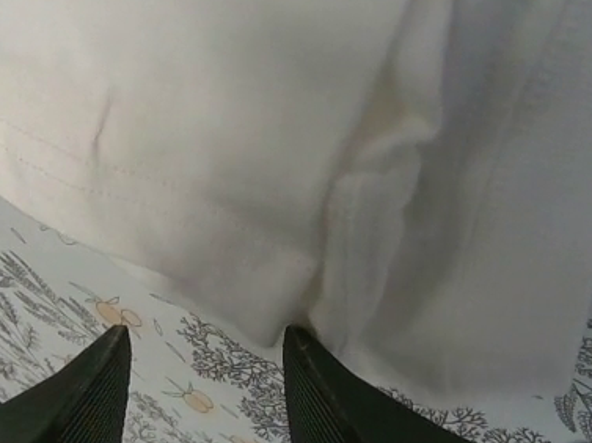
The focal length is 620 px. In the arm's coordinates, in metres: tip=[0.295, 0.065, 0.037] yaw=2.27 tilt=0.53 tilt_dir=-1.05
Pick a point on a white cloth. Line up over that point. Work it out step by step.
White cloth: pixel (190, 68)
Going straight down, the gripper lands at: (223, 313)
Error right in the picture ~ -0.011 m
Error up in the picture ~ 0.062 m
Picture right, in the arm's axes = (cos(yaw), sin(yaw)) = (cos(2.27), sin(2.27)) = (-0.644, 0.765)
Picture up, in the arm's axes = (-sin(yaw), cos(yaw)) = (-0.765, -0.644)
Move = error right * picture right + error up * picture up = -0.011 * (-0.644, 0.765) + 0.062 * (-0.765, -0.644) = (-0.040, -0.048) m
New position = tip + move = (0.295, 0.065) + (-0.040, -0.048) = (0.255, 0.017) m
Distance to move = sqrt((-0.040)**2 + (-0.048)**2) = 0.062 m
Already lined up (within 0.02 m)? 0.062 >= 0.02, so no
